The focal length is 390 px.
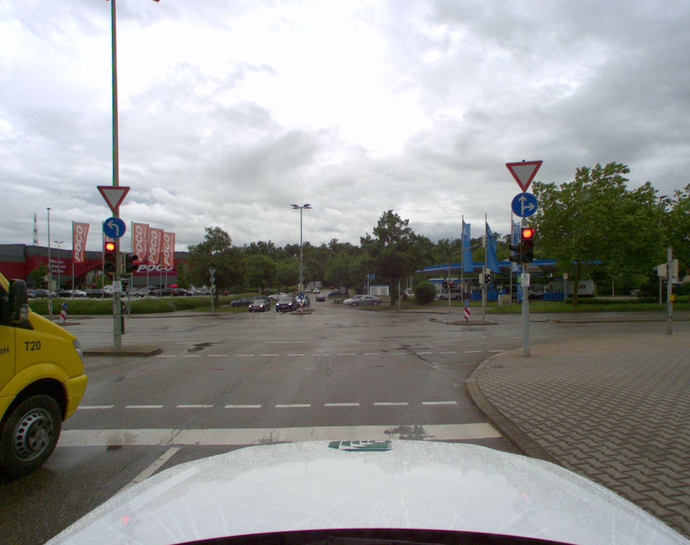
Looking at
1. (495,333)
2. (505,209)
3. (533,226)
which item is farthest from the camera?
(533,226)

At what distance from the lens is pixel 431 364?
28.5ft

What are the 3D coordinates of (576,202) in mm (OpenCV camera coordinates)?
(19155, -5649, 31801)

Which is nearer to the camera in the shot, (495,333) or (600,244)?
(495,333)

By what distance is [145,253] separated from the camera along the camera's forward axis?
131 ft

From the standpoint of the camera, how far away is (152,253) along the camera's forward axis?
43.1m

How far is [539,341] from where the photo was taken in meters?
12.6

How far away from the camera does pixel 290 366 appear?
8603mm

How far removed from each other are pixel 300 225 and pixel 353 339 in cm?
2524

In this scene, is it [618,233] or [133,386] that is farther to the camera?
[618,233]

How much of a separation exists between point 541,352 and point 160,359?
9.50 metres

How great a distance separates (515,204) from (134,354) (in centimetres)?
1051

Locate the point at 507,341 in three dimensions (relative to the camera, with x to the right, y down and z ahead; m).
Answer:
(5.41, 2.28, 12.63)

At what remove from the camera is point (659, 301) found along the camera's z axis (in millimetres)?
40387

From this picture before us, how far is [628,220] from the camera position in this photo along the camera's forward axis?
28.5 meters

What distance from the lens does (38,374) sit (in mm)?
3437

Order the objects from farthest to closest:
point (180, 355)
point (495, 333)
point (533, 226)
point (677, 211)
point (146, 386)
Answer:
point (677, 211)
point (533, 226)
point (495, 333)
point (180, 355)
point (146, 386)

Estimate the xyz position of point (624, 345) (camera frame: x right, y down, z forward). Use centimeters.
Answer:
(734, 191, 987)

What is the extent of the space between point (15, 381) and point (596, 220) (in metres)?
34.2

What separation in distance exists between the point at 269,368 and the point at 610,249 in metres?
33.9

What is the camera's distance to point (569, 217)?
1345 inches

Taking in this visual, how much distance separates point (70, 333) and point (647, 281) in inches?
2029
